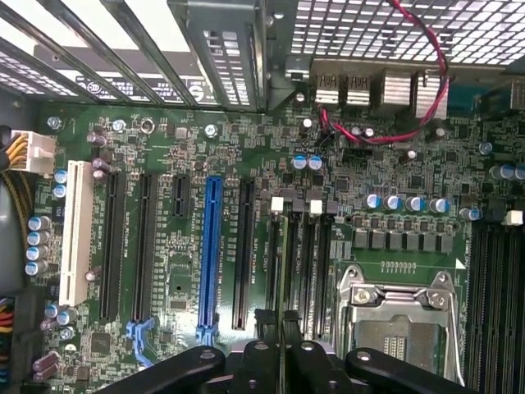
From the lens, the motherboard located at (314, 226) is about 7.8 inches away.
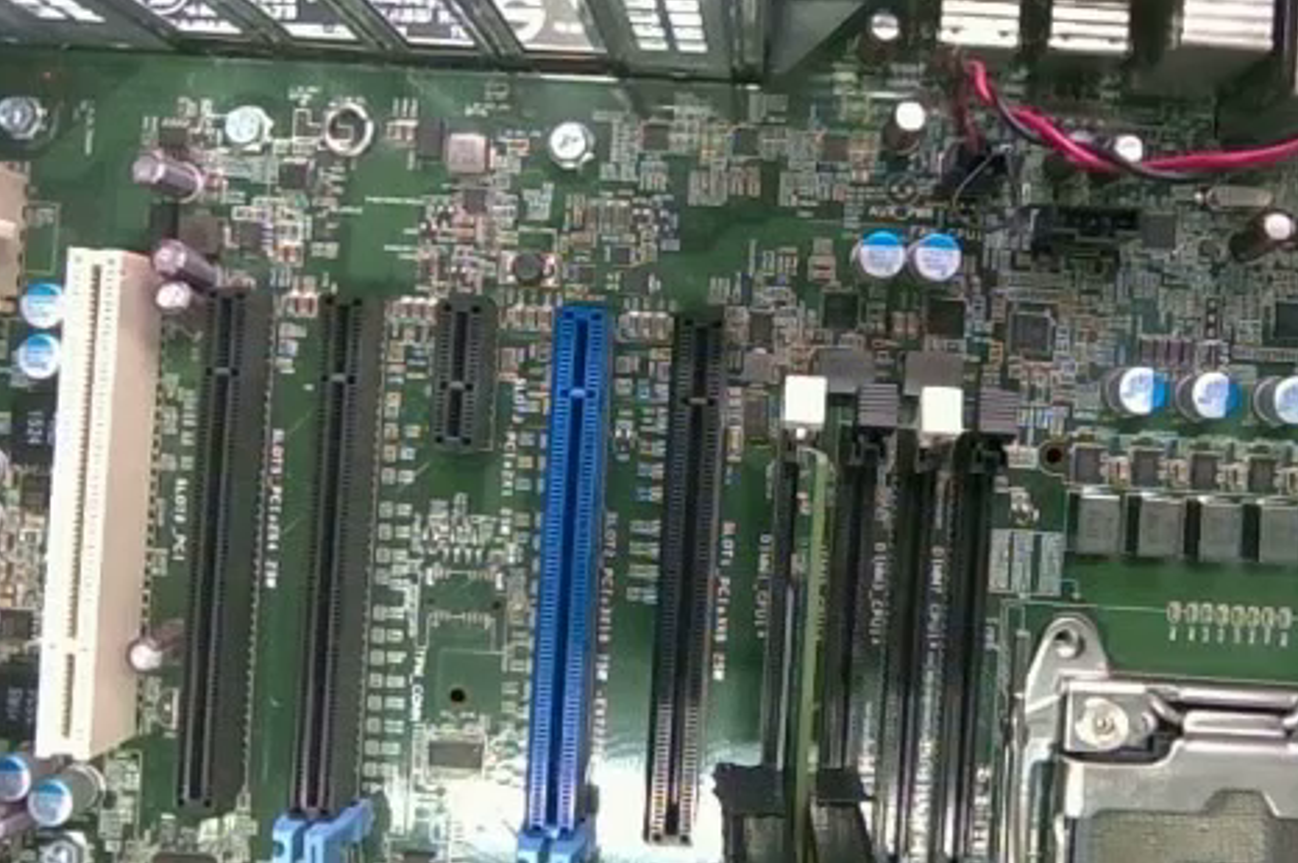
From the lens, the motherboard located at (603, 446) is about 7.6 inches away.
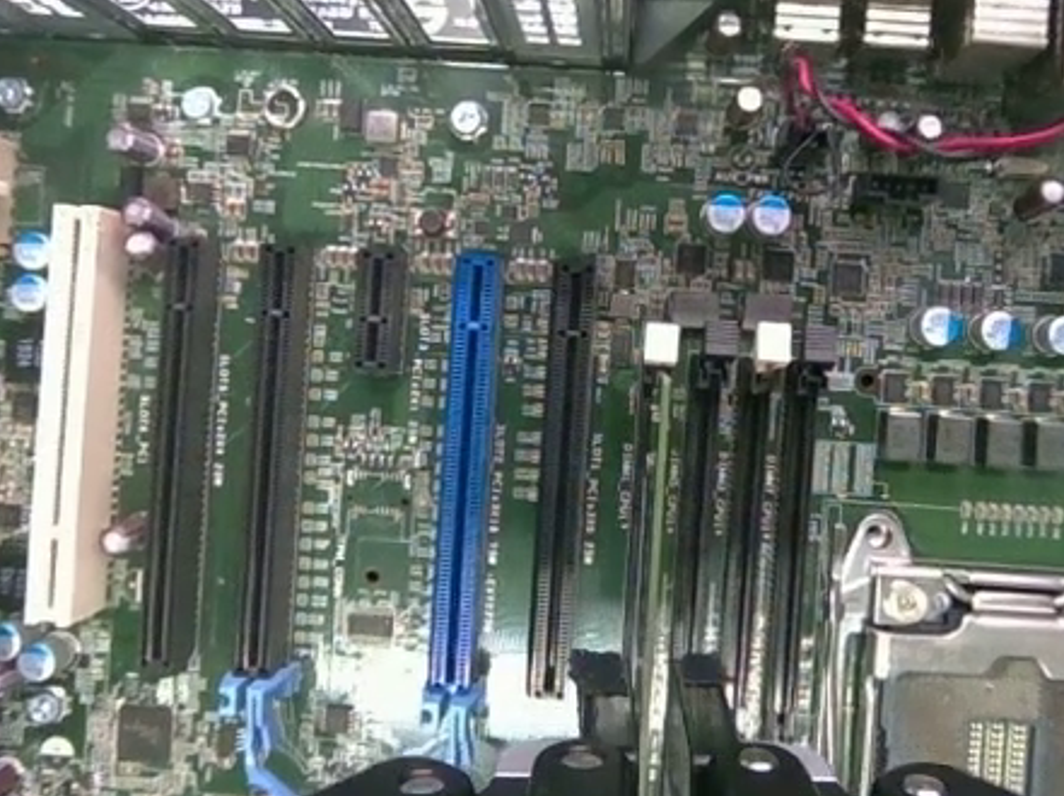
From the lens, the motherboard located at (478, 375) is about 7.7 inches away.
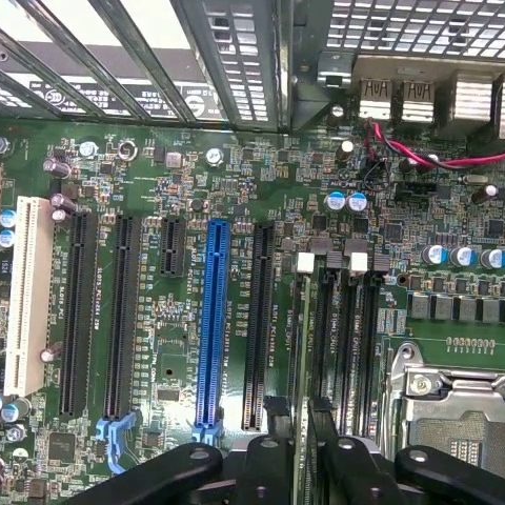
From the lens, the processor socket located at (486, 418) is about 7.2 inches away.
